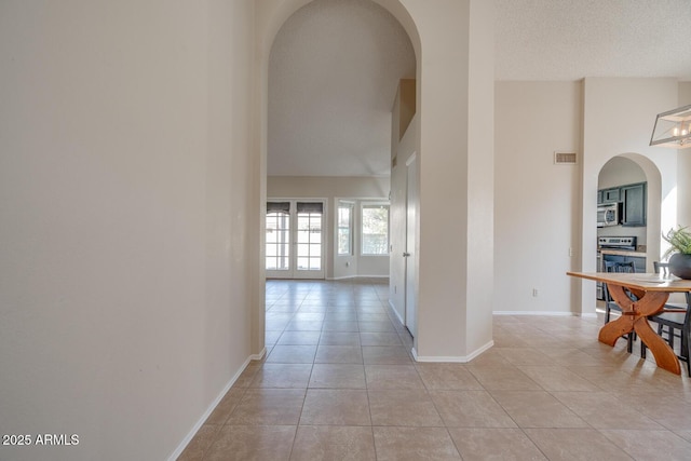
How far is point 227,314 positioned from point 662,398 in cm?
316

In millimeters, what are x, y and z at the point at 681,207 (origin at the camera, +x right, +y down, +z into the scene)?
(4777, -322, 4160)

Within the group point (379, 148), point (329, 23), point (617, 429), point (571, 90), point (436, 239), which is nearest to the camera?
point (617, 429)

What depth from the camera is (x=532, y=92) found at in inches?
169

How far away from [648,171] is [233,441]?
612 centimetres

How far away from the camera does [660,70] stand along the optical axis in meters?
4.04

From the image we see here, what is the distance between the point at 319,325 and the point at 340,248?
4397 millimetres

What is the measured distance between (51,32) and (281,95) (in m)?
4.14

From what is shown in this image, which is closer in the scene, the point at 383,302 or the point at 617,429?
the point at 617,429

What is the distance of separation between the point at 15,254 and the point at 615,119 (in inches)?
240

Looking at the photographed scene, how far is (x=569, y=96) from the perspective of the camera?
4293 mm

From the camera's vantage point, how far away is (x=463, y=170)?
2.65 m

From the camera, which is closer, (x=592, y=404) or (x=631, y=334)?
(x=592, y=404)

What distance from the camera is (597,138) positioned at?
4.20m

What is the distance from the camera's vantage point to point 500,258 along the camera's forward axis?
14.2 feet

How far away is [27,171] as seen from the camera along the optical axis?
0.83m

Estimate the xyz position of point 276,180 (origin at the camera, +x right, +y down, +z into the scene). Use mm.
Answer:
(-1857, -1345, 7934)

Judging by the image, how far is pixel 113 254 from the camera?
1113 millimetres

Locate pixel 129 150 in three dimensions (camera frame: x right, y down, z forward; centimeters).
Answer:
(-88, -32, 118)

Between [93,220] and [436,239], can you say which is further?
[436,239]

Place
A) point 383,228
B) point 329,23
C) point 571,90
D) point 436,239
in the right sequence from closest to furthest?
point 436,239
point 329,23
point 571,90
point 383,228

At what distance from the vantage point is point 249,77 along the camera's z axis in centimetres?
254

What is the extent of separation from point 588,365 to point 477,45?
3.10 m
